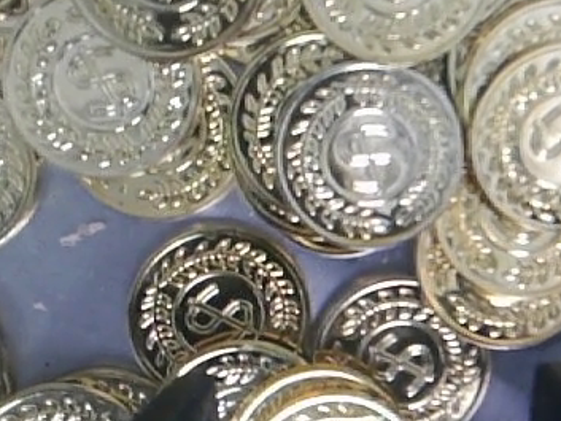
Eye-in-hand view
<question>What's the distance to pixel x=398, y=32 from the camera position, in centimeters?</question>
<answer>13.2 centimeters</answer>
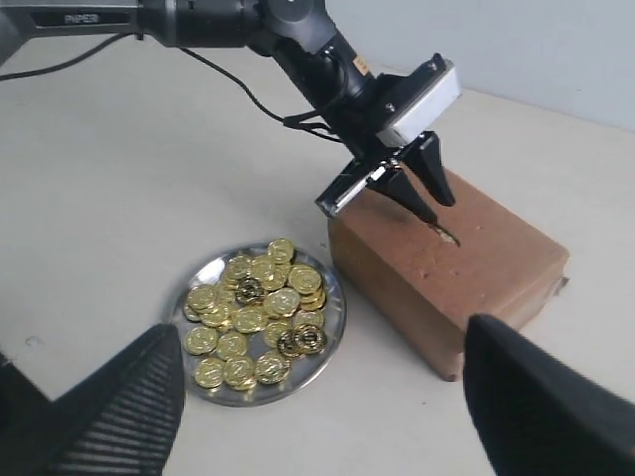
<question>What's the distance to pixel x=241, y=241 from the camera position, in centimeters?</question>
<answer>64.3 centimeters</answer>
